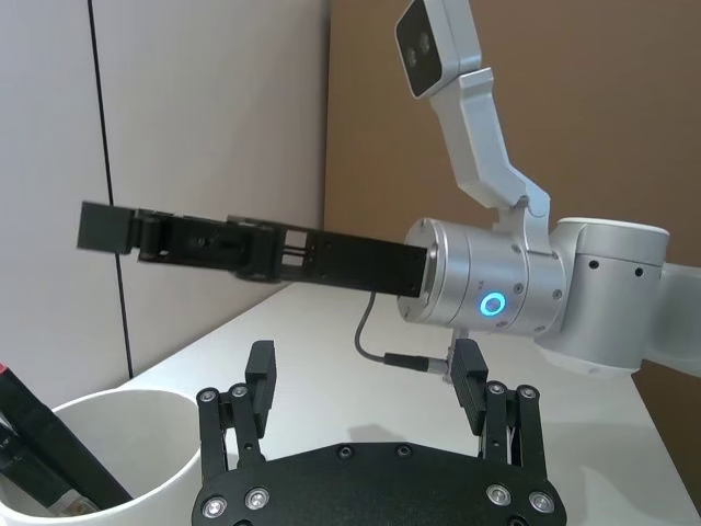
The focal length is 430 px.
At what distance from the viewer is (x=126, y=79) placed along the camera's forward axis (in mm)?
400

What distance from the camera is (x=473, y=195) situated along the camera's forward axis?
0.25m

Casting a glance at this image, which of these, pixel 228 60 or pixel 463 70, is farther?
pixel 228 60

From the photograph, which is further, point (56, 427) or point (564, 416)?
point (564, 416)

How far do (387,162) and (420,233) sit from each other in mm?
540

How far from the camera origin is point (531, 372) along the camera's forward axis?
522 millimetres

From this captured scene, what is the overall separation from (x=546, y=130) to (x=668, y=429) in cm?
51.6

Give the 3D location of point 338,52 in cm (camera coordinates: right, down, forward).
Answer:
(-1.8, -36.3, 73.1)

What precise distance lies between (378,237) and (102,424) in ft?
1.98

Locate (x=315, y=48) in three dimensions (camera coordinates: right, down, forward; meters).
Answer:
(-0.057, -0.367, 0.729)

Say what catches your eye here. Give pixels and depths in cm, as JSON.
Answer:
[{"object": "cup", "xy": [164, 496], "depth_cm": 17.8}]

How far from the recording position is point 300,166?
74.8cm

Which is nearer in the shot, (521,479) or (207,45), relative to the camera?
(521,479)

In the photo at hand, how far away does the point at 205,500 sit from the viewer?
4.16 inches

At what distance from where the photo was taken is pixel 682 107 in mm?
577

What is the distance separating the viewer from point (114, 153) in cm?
40.2

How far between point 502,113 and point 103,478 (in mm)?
665

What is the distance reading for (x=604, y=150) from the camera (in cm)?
62.2
